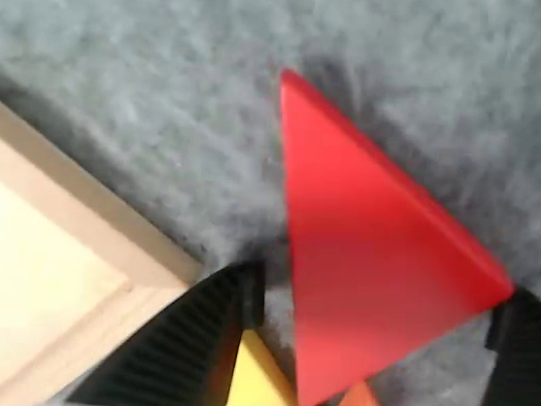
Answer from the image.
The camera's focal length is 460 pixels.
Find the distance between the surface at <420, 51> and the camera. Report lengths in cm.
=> The depth is 8.5 centimetres.
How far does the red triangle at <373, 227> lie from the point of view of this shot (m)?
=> 0.097 metres, roughly.
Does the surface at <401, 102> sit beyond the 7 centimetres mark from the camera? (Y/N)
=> Y
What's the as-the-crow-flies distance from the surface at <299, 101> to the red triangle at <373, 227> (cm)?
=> I get 3.1 centimetres.
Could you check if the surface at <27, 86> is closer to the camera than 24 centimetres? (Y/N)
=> Y
